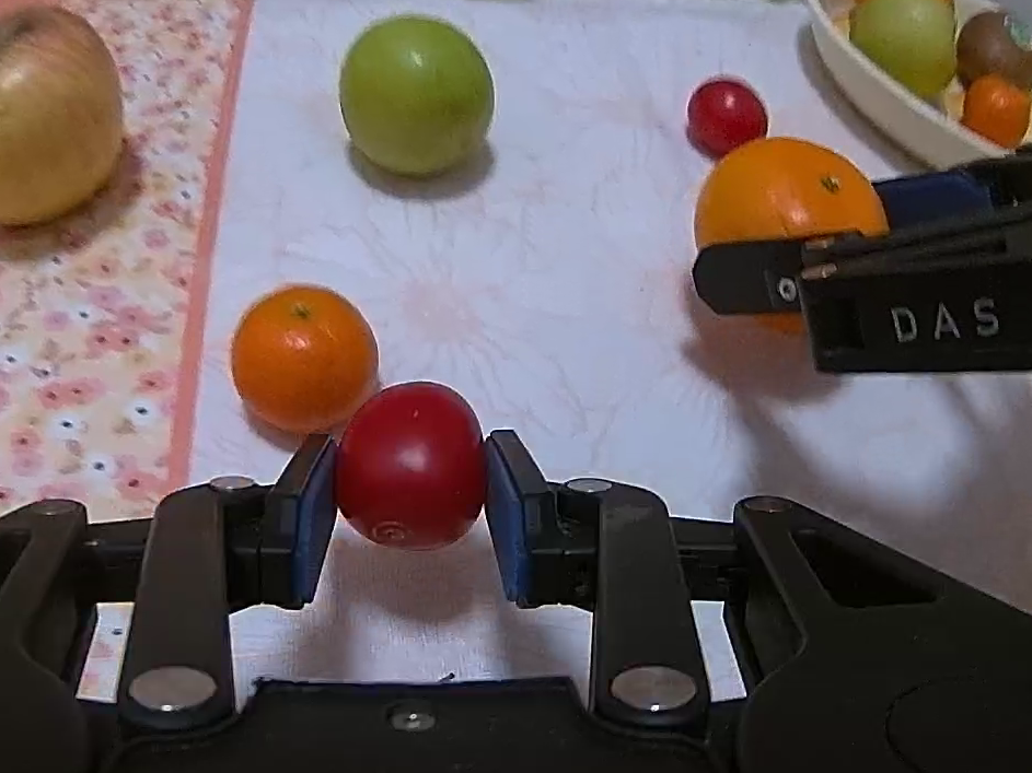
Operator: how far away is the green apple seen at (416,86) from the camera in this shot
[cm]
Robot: 25.4 cm.
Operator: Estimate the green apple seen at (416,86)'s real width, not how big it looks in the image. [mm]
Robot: 51 mm.
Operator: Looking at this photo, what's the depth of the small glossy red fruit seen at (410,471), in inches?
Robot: 5.5 in.
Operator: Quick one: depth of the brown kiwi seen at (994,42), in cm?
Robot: 33.8 cm.
